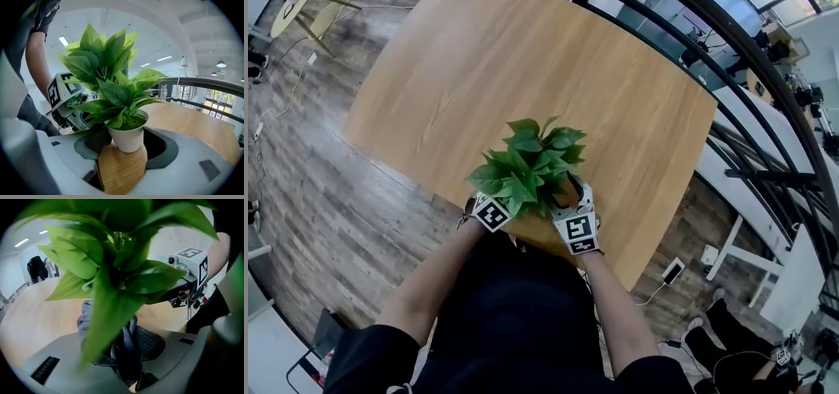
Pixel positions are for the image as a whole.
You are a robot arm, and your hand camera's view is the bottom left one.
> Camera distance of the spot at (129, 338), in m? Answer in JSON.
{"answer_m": 0.078}
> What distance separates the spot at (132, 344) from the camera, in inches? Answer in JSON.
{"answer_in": 3.0}
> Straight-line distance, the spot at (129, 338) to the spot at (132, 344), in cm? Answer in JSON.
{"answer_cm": 1.1}
